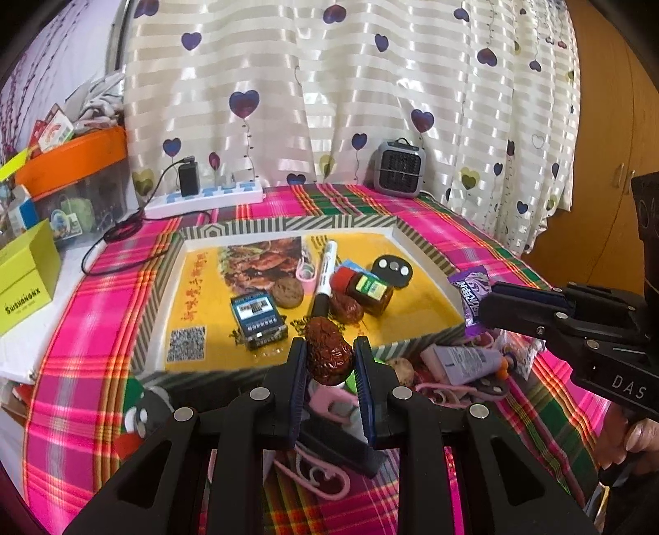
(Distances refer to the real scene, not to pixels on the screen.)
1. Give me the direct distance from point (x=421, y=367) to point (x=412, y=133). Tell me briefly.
61.1 centimetres
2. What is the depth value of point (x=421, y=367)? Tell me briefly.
Roughly 18.5 centimetres.
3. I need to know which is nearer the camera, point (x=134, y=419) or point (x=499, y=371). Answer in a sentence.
Point (x=134, y=419) is in front.
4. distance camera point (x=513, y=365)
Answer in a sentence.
That's 18.6 centimetres.
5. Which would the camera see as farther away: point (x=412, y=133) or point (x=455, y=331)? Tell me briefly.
Point (x=412, y=133), by depth.
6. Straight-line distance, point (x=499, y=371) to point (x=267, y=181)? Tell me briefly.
Approximately 58.3 centimetres.
